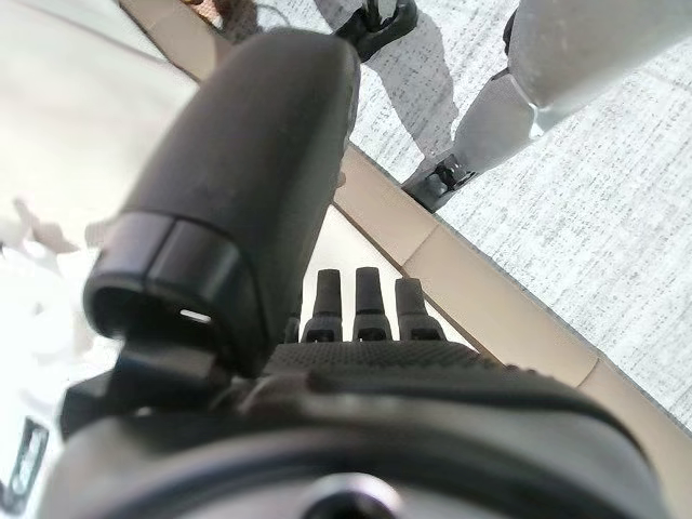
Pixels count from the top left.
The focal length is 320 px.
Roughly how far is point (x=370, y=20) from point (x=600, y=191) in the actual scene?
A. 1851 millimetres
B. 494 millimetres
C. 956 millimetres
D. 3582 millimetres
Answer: B.
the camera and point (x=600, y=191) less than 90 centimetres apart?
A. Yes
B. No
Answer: A.
